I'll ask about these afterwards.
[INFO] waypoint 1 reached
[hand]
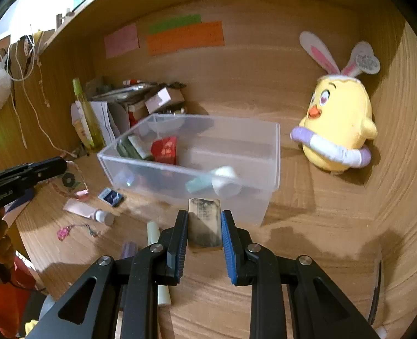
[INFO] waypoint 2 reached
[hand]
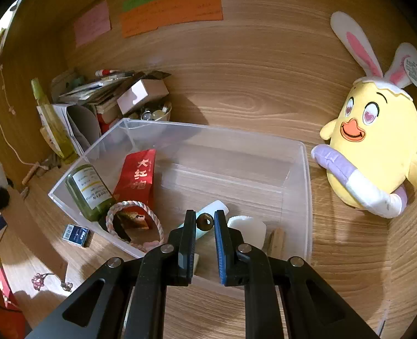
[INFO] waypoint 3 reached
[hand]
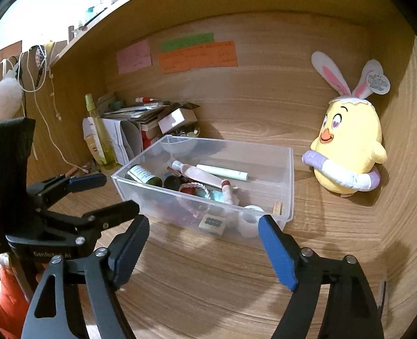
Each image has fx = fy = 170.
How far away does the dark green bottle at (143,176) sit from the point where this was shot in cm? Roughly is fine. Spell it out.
twenty-five centimetres

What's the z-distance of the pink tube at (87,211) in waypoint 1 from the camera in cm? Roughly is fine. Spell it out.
twenty-two centimetres

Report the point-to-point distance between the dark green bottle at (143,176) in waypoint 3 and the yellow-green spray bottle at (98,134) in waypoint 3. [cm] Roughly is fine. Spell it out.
twenty-five centimetres

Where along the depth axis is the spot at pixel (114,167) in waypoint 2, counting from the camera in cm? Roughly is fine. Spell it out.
twenty-four centimetres

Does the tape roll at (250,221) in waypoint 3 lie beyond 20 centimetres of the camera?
no

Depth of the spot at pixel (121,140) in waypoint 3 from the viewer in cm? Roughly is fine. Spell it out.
thirty-six centimetres

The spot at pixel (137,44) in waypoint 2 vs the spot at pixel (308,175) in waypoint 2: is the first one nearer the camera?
no

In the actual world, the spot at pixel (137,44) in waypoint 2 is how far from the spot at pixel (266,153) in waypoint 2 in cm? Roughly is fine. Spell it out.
thirty-two centimetres

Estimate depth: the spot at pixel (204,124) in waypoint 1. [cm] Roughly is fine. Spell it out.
thirty-two centimetres

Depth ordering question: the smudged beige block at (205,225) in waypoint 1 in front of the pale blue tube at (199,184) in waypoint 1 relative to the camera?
yes

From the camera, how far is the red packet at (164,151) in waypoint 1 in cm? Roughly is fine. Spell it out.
thirty-two centimetres

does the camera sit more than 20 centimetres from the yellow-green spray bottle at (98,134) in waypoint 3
yes

